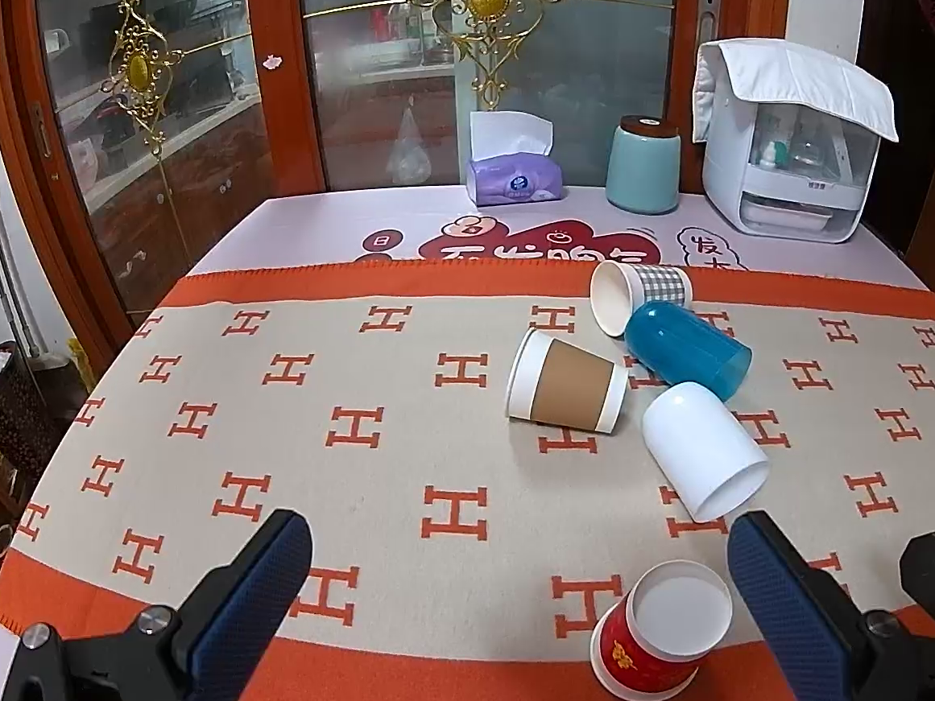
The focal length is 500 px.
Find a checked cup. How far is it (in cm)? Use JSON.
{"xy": [638, 294], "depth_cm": 44.1}
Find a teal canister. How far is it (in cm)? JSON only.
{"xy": [643, 165], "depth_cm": 64.9}
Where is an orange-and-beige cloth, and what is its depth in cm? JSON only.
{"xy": [356, 346], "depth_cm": 47.2}
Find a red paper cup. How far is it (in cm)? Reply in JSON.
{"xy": [658, 636], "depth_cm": 20.3}
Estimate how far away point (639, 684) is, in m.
0.225
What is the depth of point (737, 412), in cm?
40.7
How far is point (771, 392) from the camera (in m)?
0.424
